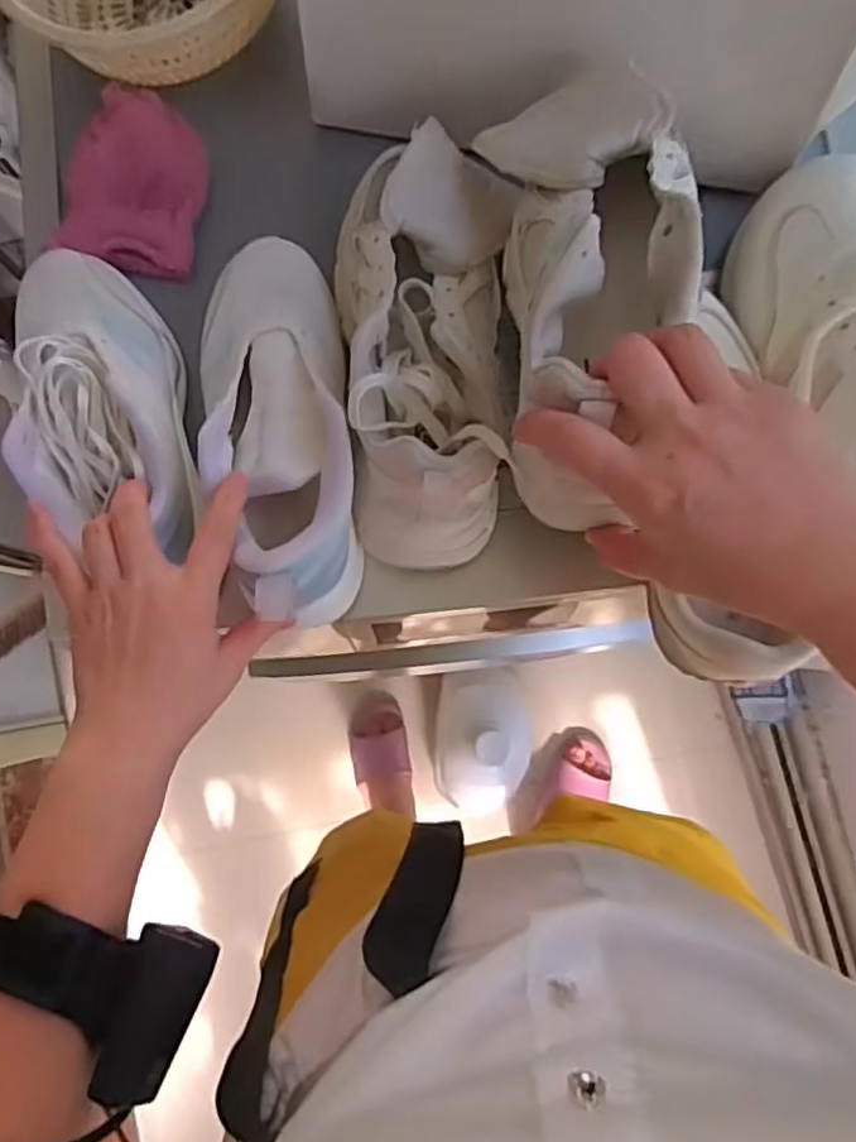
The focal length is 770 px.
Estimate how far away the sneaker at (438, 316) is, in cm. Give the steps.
Edge pixels: (433, 117), (412, 569)
Physical size parallel to the image plane: about 27.0 cm
Size in the image = sqrt((433 - 412)^2 + (569 - 117)^2) = 452 px
Distance = focal length * physical size / size in the image = 770 * 27.0 / 452 = 46.0 cm
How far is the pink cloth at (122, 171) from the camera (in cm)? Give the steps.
Edge pixels: (157, 93), (119, 270)
Physical size parallel to the image plane: about 12.8 cm
Size in the image = sqrt((157 - 119)^2 + (270 - 93)^2) = 181 px
Distance = focal length * physical size / size in the image = 770 * 12.8 / 181 = 54.5 cm
